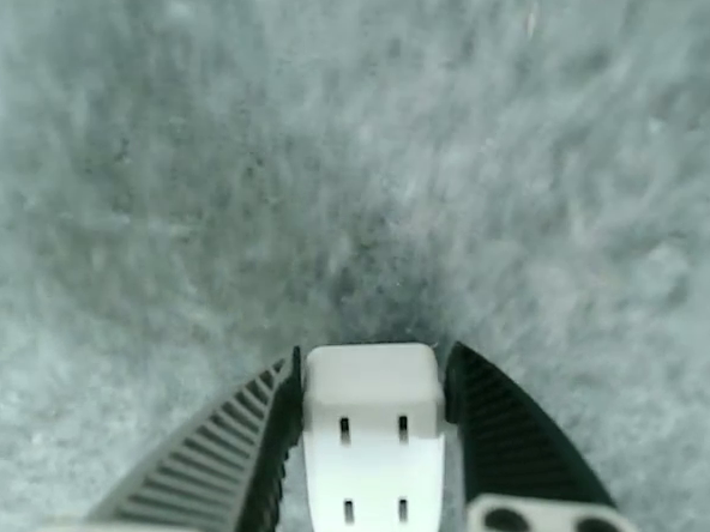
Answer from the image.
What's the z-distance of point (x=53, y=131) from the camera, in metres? 0.127 metres.
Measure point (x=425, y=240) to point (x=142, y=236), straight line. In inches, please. 2.7 inches.
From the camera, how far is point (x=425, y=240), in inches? 5.0 inches.
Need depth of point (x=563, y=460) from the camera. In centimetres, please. 8.7 centimetres.
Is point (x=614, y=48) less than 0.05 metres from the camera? Nope.
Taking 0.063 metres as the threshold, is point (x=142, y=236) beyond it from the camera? Yep.
